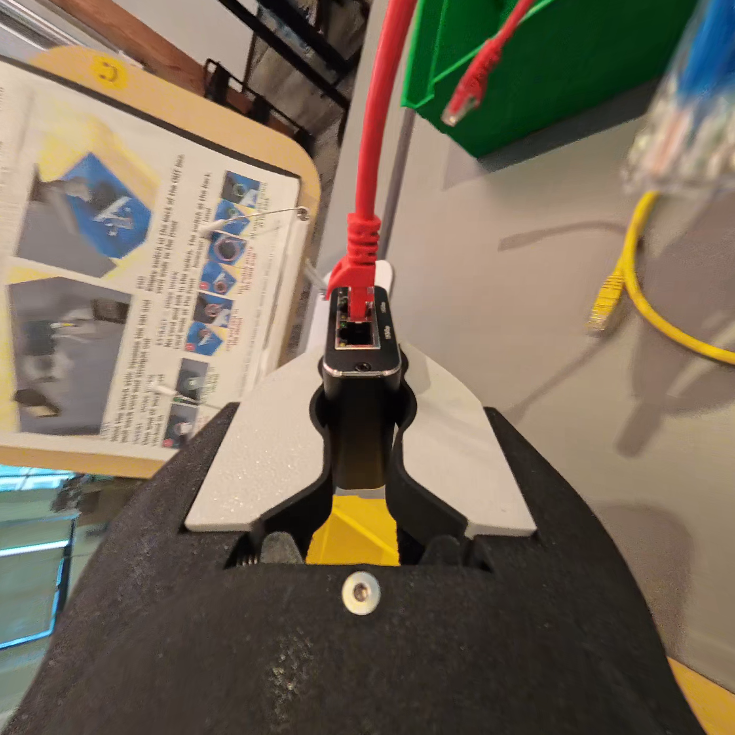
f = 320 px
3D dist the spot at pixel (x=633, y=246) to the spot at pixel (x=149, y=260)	36.9 cm
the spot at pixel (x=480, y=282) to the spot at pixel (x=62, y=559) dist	560.9 cm
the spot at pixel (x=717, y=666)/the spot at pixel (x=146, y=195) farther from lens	the spot at pixel (x=146, y=195)
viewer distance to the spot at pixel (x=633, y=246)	21.4 cm
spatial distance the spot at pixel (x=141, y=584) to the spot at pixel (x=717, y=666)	27.2 cm
